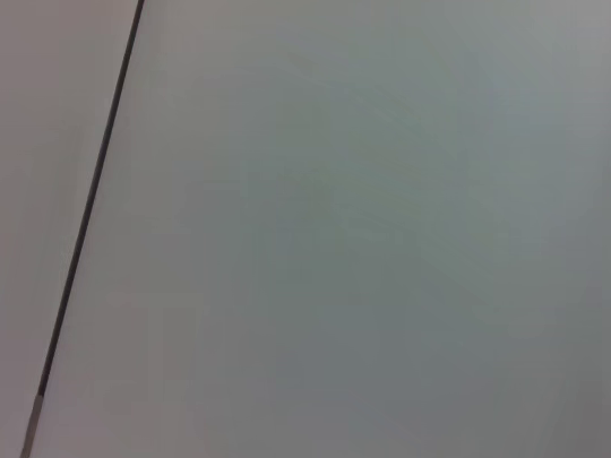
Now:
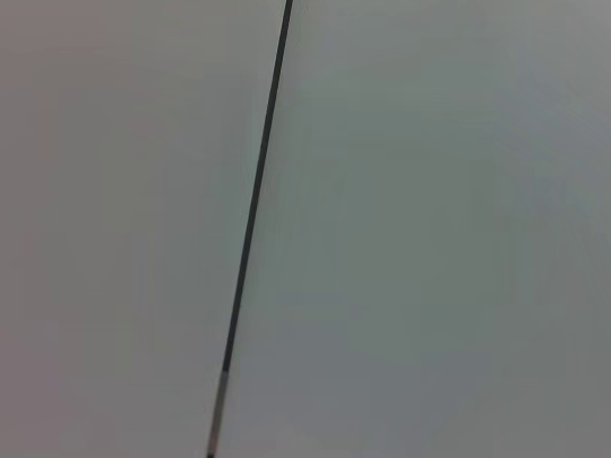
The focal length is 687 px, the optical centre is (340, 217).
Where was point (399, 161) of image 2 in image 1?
[222, 202]
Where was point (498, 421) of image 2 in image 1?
[300, 442]
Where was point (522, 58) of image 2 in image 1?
[338, 117]
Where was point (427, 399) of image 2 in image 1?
[235, 422]
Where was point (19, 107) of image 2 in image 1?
out of view
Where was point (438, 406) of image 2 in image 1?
[245, 429]
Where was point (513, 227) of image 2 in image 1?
[323, 266]
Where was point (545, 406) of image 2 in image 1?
[344, 428]
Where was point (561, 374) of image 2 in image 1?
[360, 399]
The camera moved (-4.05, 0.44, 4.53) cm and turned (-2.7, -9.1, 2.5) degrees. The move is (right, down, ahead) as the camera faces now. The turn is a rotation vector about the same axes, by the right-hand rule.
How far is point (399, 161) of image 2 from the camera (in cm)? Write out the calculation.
In image 1: (222, 202)
Lens distortion: small
Corrected for the turn = (222, 202) rotated by (2.7, 9.1, -2.5) degrees = (331, 173)
Parallax in x = 331 - 399 = -68 px
Pixels from centre = 331 - 340 = -9 px
Depth = (focal length × move right - pixels from centre × move ahead) / parallax = (687 × (-4.05) - (-9) × 4.53) / (-68) = (-2782.35 - (-40.77)) / (-68) = -2741.58 / (-68) = 40.3 cm
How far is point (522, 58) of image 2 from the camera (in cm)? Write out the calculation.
In image 1: (338, 117)
Lens distortion: small
Corrected for the turn = (338, 117) rotated by (2.7, 9.1, -2.5) degrees = (443, 80)
Parallax in x = 443 - 522 = -79 px
Pixels from centre = 443 - 340 = 103 px
Depth = (focal length × move right - pixels from centre × move ahead) / parallax = (687 × (-4.05) - 103 × 4.53) / (-79) = (-2782.35 - 466.59) / (-79) = -3248.94 / (-79) = 41.1 cm
